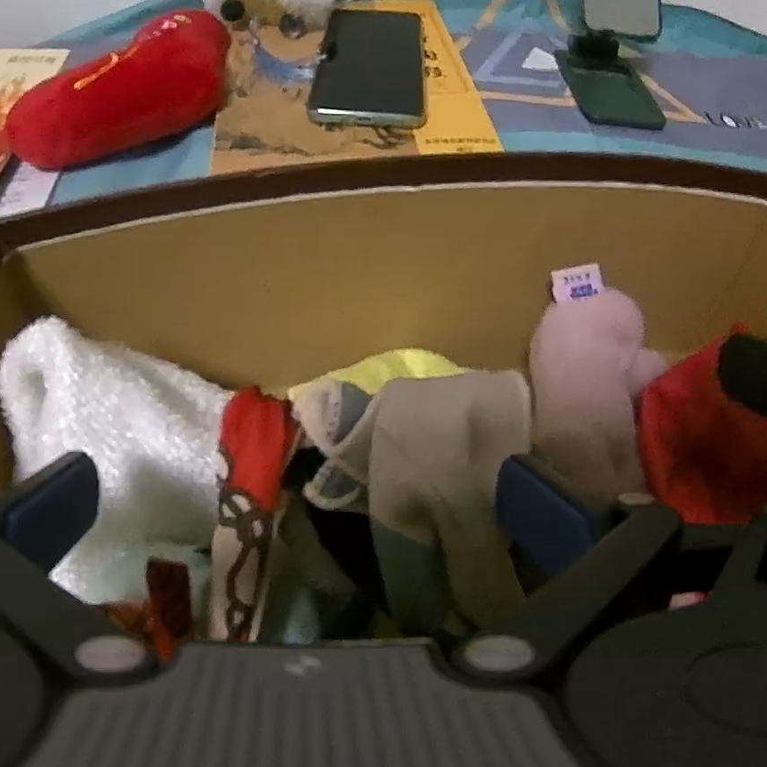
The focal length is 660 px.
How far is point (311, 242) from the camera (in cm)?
23.0
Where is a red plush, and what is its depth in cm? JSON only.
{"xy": [119, 92], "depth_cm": 38.3}
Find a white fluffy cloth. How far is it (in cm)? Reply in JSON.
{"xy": [101, 403], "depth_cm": 16.9}
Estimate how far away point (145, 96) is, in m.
0.388
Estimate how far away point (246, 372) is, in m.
0.263
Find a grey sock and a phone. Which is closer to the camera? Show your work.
Grey sock: at (431, 430), depth ≈ 14.9 cm
Phone: at (368, 69), depth ≈ 43.1 cm
Comparison: 14.9 < 43.1
Closer to the camera: grey sock
